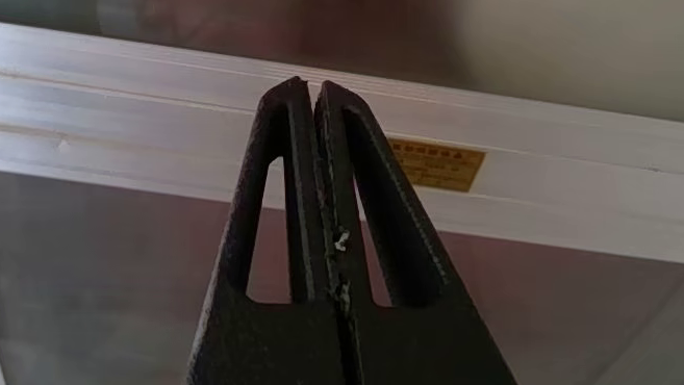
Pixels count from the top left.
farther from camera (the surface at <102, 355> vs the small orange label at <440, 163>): The surface at <102, 355>
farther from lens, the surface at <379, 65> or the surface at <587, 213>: The surface at <587, 213>
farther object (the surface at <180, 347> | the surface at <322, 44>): The surface at <180, 347>
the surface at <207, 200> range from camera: 16.4 in
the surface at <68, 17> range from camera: 12.9 in
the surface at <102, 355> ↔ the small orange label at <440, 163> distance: 13.4 in
